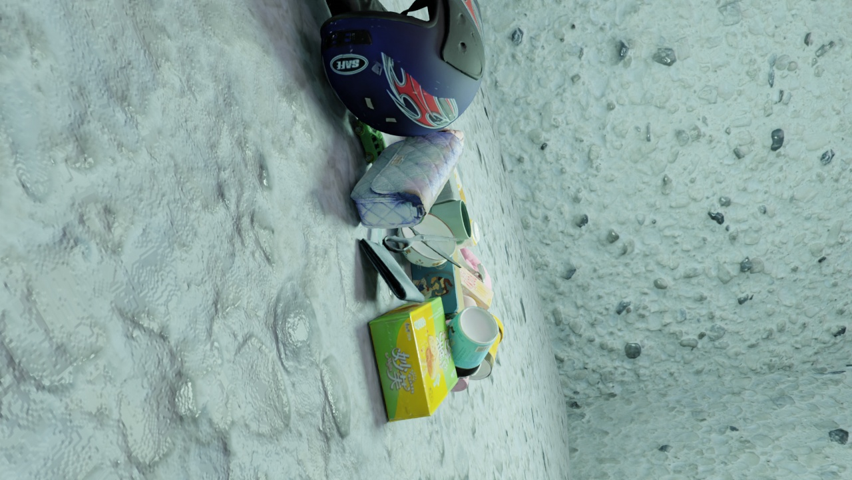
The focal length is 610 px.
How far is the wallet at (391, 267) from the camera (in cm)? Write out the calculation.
Edges: (365, 239), (414, 302)
True size: about 12.7 cm
Size in pixels = sqrt((414 - 365)^2 + (302 - 239)^2) = 80 px
Distance = focal length * true size / size in pixels = 610 * 12.7 / 80 = 96.8 cm
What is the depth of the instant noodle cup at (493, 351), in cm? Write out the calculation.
Edges: (499, 319), (476, 380)
True size: about 14.2 cm
Size in pixels = sqrt((499 - 476)^2 + (380 - 319)^2) = 65 px
Distance = focal length * true size / size in pixels = 610 * 14.2 / 65 = 133.3 cm
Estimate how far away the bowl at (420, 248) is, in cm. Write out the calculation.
Edges: (401, 235), (452, 235)
True size: about 9.5 cm
Size in pixels = 452 - 401 = 51 px
Distance = focal length * true size / size in pixels = 610 * 9.5 / 51 = 113.6 cm
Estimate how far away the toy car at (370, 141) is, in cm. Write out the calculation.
Edges: (355, 119), (372, 162)
True size: about 8.0 cm
Size in pixels = sqrt((372 - 355)^2 + (162 - 119)^2) = 46 px
Distance = focal length * true size / size in pixels = 610 * 8.0 / 46 = 106.1 cm
